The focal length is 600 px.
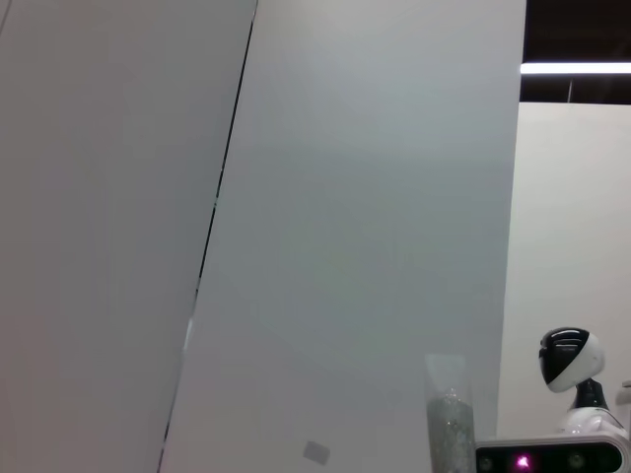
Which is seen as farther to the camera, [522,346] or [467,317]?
[522,346]

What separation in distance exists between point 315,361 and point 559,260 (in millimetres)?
2006

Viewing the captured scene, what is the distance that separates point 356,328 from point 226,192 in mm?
268

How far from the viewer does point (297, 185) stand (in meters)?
0.831

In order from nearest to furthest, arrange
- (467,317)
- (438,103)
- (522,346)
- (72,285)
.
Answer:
(72,285)
(467,317)
(438,103)
(522,346)

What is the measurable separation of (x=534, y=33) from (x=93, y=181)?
3.591 m

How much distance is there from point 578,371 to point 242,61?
149.7 centimetres

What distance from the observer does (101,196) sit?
2.012ft

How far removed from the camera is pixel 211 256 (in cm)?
82.6

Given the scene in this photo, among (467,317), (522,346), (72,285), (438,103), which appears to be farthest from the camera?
(522,346)

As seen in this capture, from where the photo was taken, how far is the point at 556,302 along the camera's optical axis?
2441 millimetres

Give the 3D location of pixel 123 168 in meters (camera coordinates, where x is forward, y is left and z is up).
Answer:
(0.644, 0.198, 0.075)

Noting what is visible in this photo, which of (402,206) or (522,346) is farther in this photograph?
(522,346)

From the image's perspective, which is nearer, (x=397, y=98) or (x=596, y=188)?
(x=397, y=98)

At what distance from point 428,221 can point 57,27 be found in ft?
1.567

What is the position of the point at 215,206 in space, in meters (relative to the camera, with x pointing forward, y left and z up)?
(0.848, 0.132, 0.046)

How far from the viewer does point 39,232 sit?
1.760 ft

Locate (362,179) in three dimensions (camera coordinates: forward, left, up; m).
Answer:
(0.813, -0.072, 0.080)

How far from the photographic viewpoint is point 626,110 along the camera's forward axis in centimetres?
260.9

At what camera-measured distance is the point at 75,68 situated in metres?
0.565

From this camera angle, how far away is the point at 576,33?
3.566 m

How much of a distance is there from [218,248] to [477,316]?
1.158 ft

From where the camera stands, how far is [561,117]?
2.663 m
